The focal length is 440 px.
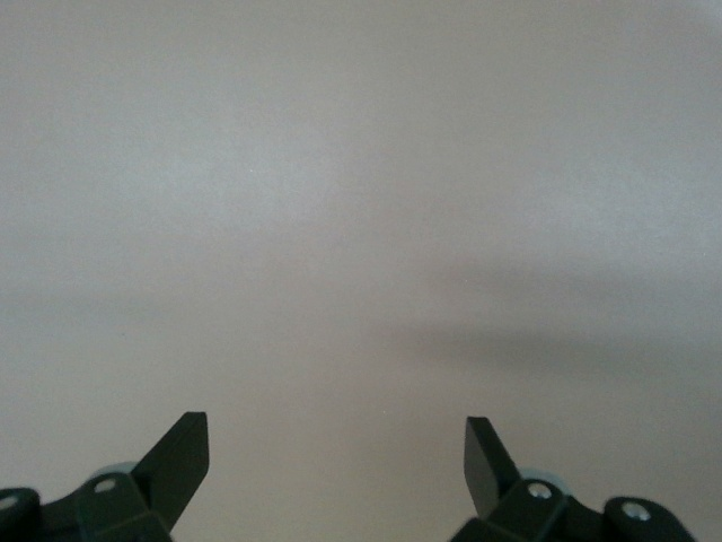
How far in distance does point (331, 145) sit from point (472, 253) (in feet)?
0.705

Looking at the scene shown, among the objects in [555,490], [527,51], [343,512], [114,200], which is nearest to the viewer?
[555,490]

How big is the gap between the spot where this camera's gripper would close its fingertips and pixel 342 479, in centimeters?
45.7

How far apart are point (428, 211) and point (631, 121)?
0.259 meters

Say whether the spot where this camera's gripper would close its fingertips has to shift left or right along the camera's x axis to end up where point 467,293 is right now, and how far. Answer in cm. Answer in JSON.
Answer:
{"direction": "right", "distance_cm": 13.7}

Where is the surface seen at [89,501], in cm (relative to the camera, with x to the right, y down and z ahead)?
(-6.2, 5.1, 9.8)

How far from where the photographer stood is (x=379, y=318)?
21.50 inches

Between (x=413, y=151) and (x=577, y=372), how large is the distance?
0.340m

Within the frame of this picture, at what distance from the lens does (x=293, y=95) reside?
1.705 ft

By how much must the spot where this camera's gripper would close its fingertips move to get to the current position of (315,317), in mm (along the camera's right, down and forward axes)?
(-51, -10, 385)

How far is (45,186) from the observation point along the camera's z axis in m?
0.543

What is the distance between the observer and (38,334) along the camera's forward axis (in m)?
0.565

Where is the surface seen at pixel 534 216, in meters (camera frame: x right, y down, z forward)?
(0.204, -0.072, 0.525)

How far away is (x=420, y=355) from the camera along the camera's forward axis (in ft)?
1.803

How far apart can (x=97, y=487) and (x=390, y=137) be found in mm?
480

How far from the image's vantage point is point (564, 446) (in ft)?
1.822

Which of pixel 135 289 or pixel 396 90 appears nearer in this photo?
pixel 396 90

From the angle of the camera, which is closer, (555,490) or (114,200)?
(555,490)

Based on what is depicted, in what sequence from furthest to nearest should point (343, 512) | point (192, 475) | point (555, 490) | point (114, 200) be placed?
point (343, 512)
point (114, 200)
point (192, 475)
point (555, 490)

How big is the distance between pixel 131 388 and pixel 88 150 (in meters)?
0.307

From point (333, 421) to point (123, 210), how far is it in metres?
0.376

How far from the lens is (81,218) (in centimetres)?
54.6

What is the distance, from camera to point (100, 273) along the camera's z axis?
0.553 m

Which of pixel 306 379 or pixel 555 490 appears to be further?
pixel 306 379

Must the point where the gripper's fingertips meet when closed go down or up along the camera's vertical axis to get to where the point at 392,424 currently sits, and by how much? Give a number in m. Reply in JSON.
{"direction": "down", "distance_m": 0.128}

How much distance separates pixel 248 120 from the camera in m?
0.525

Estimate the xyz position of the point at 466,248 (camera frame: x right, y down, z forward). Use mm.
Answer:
(124, -33, 533)
